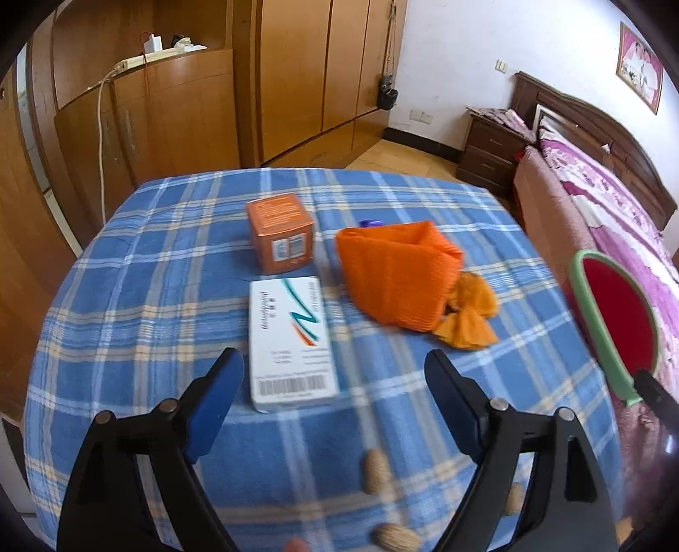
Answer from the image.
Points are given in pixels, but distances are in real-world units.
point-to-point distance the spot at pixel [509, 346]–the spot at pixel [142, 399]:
29 cm
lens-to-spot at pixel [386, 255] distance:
17 cm
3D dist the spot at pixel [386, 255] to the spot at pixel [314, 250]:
9 cm
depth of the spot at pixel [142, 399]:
13 cm
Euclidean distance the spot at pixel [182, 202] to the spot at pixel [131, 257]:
10 cm
